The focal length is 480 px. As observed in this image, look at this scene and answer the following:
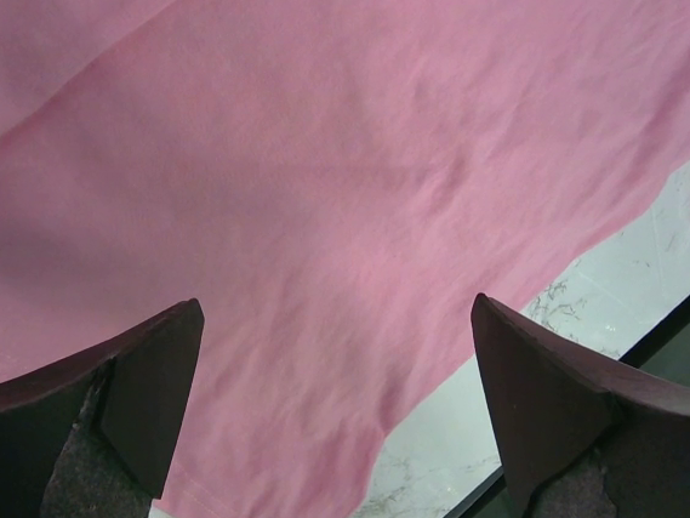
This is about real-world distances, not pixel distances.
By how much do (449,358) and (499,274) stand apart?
5.7 cm

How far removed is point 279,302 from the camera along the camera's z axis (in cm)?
20.8

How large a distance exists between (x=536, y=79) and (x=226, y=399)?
0.20m

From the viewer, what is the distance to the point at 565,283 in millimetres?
301

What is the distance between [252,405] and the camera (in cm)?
22.8

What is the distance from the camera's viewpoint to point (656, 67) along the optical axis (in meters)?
0.24

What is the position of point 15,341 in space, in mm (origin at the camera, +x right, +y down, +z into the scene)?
(-117, 29, 166)

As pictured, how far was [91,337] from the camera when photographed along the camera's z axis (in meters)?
0.18

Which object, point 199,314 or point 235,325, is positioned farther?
point 235,325

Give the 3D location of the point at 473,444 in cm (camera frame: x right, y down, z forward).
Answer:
(9.1, 13.1, 33.8)

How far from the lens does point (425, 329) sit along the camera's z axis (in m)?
0.26

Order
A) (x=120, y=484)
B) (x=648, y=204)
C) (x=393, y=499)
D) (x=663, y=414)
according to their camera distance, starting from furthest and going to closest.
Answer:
(x=393, y=499) → (x=648, y=204) → (x=120, y=484) → (x=663, y=414)

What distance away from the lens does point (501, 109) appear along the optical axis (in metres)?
0.21

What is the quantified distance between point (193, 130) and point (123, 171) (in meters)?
0.03

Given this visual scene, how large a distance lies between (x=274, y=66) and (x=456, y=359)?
0.20 meters

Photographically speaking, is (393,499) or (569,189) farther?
(393,499)

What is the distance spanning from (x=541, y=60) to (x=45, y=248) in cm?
21.4

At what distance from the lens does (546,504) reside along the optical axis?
3.88 inches

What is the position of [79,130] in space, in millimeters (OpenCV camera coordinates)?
(-83, -40, 146)

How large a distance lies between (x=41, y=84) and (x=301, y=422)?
0.619 ft

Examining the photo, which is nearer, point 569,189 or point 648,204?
point 569,189

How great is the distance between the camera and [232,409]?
0.22 m

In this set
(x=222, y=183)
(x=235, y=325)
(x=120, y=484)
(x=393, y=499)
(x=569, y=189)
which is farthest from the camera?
(x=393, y=499)
